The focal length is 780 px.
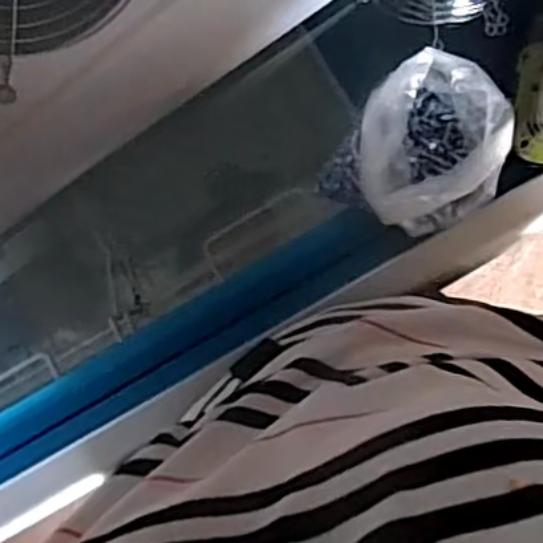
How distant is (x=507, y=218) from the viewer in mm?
569

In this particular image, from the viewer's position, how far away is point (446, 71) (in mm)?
546

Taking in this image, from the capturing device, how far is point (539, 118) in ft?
1.784

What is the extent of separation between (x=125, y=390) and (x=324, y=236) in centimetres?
19.1

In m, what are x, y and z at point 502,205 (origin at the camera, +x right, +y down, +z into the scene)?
(0.165, -0.050, 0.568)

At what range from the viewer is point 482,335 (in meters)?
0.435

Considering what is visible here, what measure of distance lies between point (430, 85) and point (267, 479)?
34.4 centimetres

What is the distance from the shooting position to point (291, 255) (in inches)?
24.11

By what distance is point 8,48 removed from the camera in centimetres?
29.3

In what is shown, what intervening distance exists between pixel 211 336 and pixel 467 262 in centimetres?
19.6

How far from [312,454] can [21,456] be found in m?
0.354

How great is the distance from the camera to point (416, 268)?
568mm

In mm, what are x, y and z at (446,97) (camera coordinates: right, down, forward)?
(126, -127, 562)

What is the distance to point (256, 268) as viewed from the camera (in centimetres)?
62.0

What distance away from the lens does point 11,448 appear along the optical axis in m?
0.597

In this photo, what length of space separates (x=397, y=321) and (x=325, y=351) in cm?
4.9

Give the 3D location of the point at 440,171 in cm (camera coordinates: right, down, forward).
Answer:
(12.0, -7.3, 55.9)
